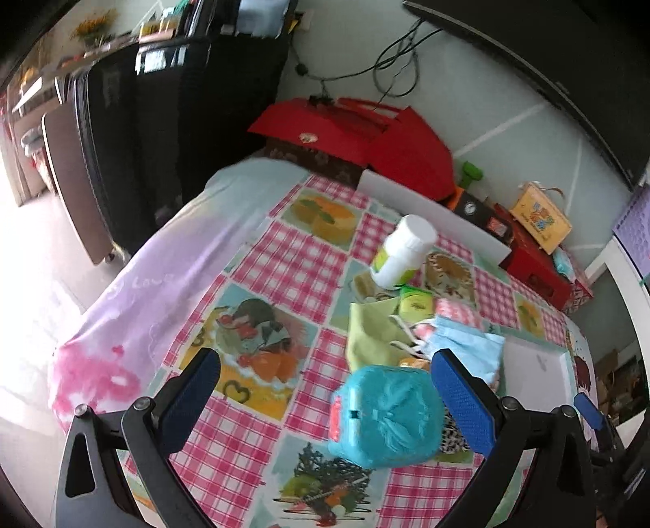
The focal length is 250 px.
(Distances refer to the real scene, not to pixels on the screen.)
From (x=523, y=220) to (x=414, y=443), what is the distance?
77.9 cm

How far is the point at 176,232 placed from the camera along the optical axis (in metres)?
0.30

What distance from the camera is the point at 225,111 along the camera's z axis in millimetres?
467

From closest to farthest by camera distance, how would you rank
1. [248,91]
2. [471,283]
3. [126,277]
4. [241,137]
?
[126,277] → [471,283] → [248,91] → [241,137]

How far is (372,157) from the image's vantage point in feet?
1.59

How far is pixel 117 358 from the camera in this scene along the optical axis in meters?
0.18

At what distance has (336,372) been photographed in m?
0.26

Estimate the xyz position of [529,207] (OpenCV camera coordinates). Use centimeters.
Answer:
(63.7, -22.4, 55.5)

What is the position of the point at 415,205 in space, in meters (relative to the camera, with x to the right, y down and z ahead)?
(0.201, -0.163, 0.505)

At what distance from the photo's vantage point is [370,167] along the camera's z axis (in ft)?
1.67

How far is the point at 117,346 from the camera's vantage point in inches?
7.49

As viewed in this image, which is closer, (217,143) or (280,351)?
(280,351)

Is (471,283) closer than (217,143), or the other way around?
(471,283)

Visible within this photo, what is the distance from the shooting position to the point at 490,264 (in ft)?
1.52

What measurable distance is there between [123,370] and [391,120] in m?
0.61

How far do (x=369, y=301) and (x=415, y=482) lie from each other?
237 mm

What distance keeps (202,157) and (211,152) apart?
0.081ft
